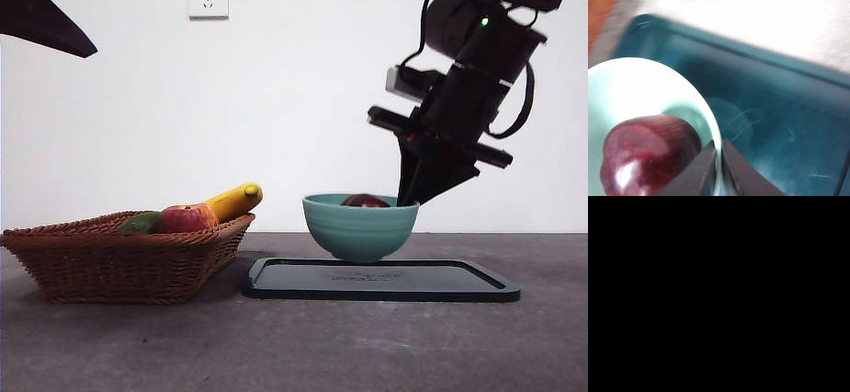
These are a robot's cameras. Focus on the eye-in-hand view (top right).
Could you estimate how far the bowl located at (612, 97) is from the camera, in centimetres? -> 15.6 centimetres
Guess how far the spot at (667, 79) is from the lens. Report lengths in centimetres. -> 14.1 centimetres
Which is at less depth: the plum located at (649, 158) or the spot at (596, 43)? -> the plum located at (649, 158)
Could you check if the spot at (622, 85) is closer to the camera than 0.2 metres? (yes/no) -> yes
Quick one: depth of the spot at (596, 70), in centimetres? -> 13.2 centimetres
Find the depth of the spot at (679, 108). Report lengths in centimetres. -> 16.0 centimetres
